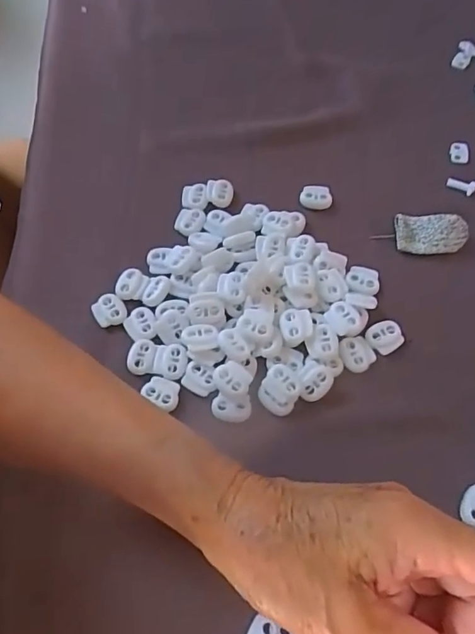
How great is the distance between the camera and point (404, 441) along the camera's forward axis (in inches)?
10.76

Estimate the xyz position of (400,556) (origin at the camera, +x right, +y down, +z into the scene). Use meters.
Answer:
(0.061, 0.089, 0.183)

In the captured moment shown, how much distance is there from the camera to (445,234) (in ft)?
1.07

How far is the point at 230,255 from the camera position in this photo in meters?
0.33

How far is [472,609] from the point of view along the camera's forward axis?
199 mm

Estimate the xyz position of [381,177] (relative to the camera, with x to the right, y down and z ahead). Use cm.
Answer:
(10.8, -10.5, 36.9)

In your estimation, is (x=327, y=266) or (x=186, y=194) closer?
(x=327, y=266)

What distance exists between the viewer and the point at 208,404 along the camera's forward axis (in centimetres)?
28.7

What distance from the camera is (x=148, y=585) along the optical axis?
0.25 m

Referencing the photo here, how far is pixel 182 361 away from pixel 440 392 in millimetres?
152

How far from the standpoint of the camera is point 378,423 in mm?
278

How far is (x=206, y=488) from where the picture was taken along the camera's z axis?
207 mm

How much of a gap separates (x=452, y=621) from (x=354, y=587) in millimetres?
54

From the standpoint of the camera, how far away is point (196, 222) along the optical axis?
342mm

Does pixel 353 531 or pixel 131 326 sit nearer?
pixel 353 531

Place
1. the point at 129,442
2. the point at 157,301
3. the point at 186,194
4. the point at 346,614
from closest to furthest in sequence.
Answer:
the point at 346,614 < the point at 129,442 < the point at 157,301 < the point at 186,194

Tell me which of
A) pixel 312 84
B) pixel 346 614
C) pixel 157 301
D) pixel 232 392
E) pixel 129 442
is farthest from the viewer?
pixel 312 84

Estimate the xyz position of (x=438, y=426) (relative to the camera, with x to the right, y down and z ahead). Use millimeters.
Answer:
(113, 61, 277)

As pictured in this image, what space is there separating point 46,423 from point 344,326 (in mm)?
173

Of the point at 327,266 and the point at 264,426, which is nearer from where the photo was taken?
the point at 264,426

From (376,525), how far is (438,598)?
0.223 ft

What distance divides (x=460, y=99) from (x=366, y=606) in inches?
15.17
